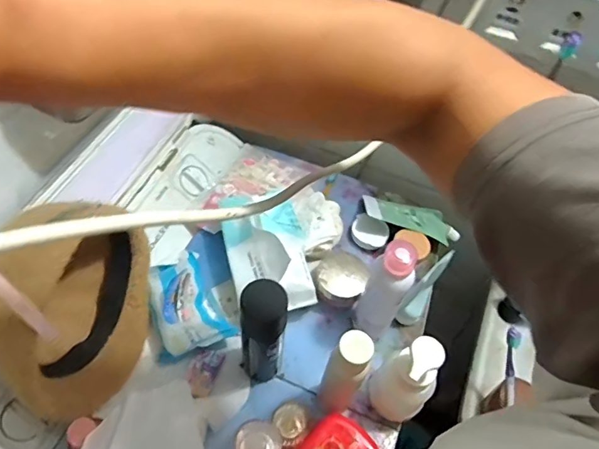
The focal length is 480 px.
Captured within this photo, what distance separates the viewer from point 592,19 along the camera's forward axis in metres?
0.524

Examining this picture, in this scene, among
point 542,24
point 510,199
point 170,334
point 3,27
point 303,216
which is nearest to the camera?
point 3,27

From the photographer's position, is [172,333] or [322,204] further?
[322,204]

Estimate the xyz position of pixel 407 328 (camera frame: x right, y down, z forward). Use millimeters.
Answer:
(156, 152, 705)

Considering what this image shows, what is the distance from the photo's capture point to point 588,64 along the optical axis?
0.561 meters

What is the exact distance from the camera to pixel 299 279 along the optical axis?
0.652 metres

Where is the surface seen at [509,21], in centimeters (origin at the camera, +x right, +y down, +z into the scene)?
(24.0, -23.3, 55.8)

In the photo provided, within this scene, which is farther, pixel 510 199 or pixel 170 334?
pixel 170 334

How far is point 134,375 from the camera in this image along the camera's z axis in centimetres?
62.8

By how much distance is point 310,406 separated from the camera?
62.8 centimetres

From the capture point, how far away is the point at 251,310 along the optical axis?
517 mm

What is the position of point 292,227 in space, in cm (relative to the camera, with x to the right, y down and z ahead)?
(-1.1, 0.5, 72.2)

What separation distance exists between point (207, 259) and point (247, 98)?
1.756 feet

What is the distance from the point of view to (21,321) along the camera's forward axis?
45.4cm

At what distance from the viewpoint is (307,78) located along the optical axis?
232 millimetres

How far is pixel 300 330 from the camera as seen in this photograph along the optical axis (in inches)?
26.84

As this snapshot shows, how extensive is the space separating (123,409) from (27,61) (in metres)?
0.459

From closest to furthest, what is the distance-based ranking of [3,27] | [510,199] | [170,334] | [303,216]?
[3,27] < [510,199] < [170,334] < [303,216]

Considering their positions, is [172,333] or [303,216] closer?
[172,333]

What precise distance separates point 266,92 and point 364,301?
1.575 ft

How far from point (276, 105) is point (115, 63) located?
7.8 cm

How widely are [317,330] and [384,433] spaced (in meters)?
0.158
